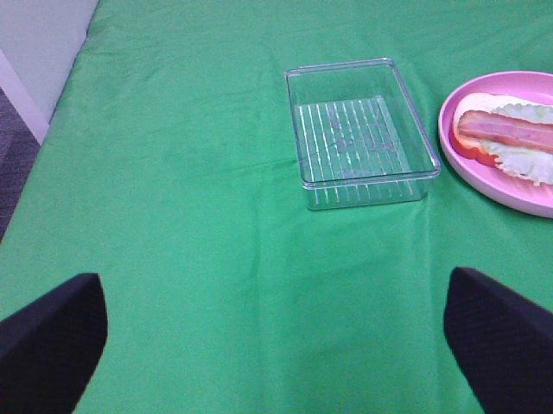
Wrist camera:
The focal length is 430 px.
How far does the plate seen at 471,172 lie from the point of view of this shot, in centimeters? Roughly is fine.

43 centimeters from the camera.

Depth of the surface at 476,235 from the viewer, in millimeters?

Maybe 411 millimeters.

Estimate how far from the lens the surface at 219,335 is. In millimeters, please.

Roughly 366 millimeters from the viewpoint.

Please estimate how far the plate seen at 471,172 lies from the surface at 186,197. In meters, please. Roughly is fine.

Best guess: 0.30 meters.

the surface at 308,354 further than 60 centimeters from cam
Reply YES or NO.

NO

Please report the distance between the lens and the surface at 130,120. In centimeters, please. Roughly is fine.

I'd estimate 55 centimeters.

